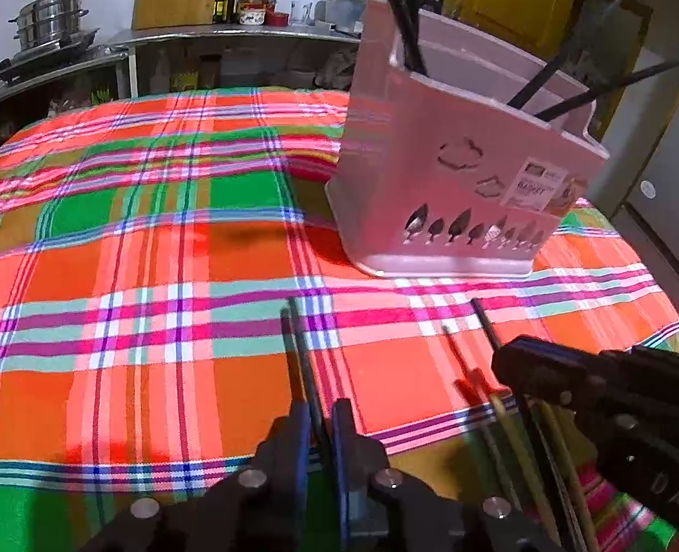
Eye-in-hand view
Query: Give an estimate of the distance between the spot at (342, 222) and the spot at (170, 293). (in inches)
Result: About 4 inches.
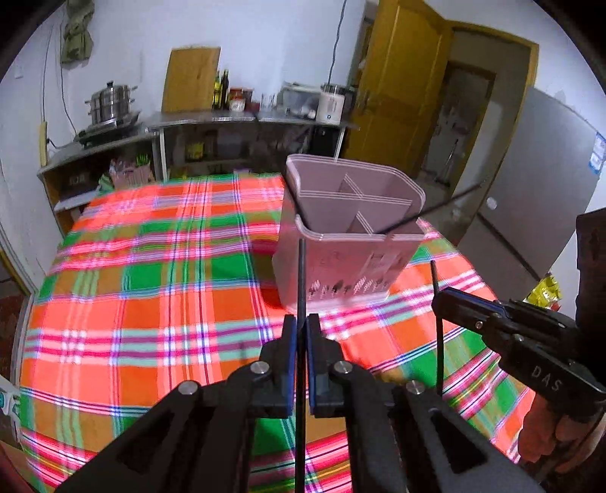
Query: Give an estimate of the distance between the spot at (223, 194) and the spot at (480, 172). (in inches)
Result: About 116 inches.
